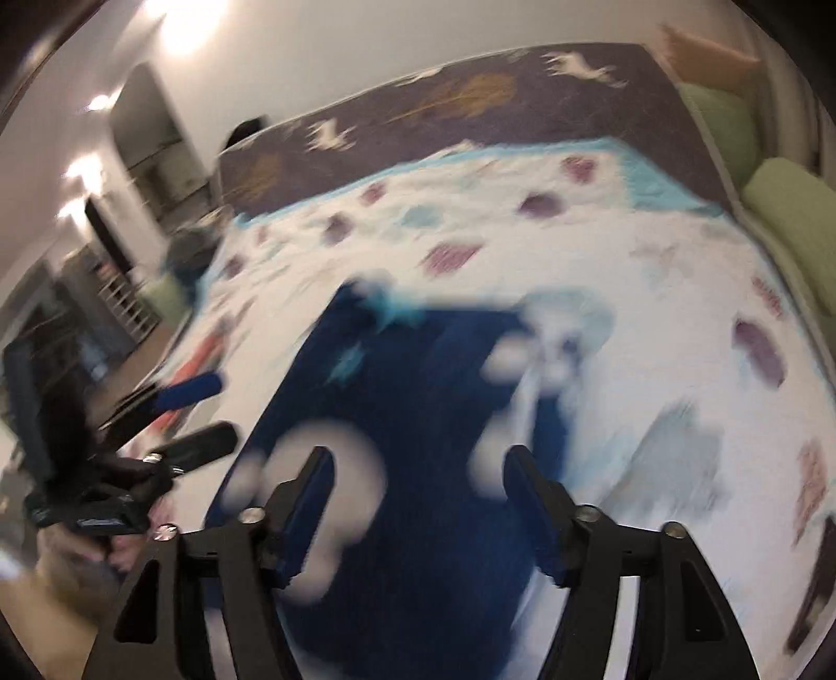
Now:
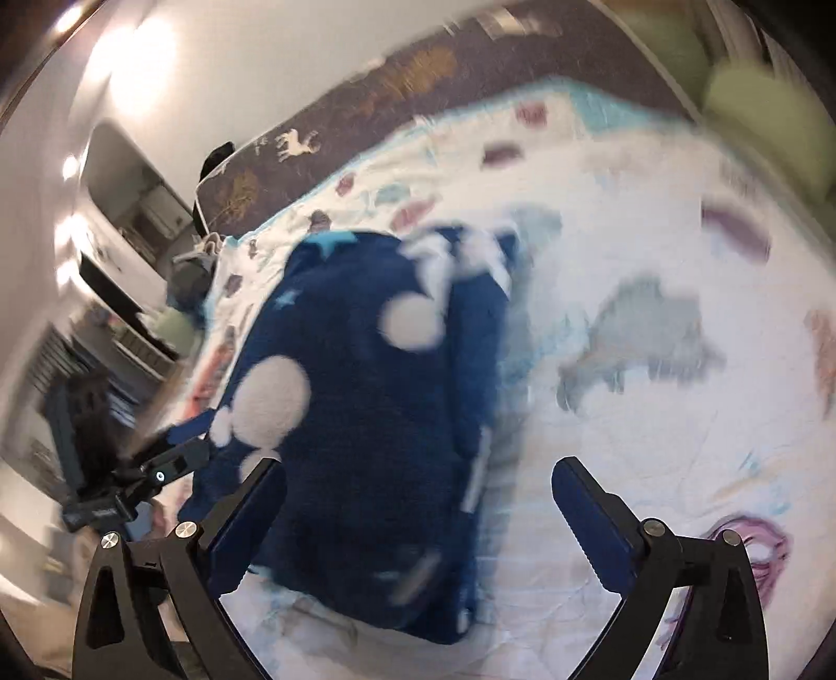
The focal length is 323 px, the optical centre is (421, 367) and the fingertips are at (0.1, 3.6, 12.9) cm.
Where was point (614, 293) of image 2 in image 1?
[654, 420]
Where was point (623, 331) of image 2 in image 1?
[657, 465]
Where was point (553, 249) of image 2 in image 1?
[601, 350]
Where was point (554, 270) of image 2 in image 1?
[601, 375]
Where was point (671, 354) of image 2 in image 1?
[690, 495]
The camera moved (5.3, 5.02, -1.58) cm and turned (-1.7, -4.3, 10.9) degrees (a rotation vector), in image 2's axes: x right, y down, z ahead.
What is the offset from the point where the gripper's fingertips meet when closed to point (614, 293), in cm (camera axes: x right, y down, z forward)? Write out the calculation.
Match in image 1: (654, 420)
Lens distortion: too large to triangulate
Depth by eye ≈ 19.5 cm
Right of the camera ≈ 13.7 cm
Down from the camera ≈ -5.2 cm
From the fingertips = (right, down, depth) − fingertips = (13.7, -5.2, 19.5) − (0.1, 3.6, 12.9) = (13.6, -8.8, 6.6) cm
Between the fingers? no
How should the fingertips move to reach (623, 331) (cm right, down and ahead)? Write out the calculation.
Match in image 1: (657, 465)
Lens distortion: too large to triangulate
Depth by eye ≈ 17.6 cm
Right of the camera ≈ 12.8 cm
Down from the camera ≈ -2.3 cm
From the fingertips = (right, down, depth) − fingertips = (12.8, -2.3, 17.6) − (0.1, 3.6, 12.9) = (12.7, -5.9, 4.7) cm
Between the fingers? no
